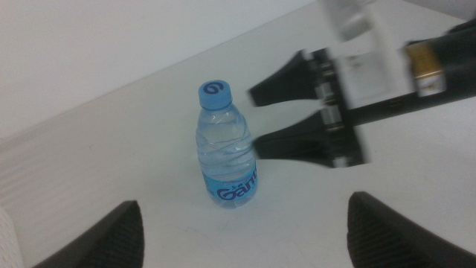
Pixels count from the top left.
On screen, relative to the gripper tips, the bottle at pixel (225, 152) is higher.
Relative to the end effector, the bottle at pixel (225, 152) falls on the left.
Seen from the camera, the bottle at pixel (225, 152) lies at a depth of 351 millimetres.
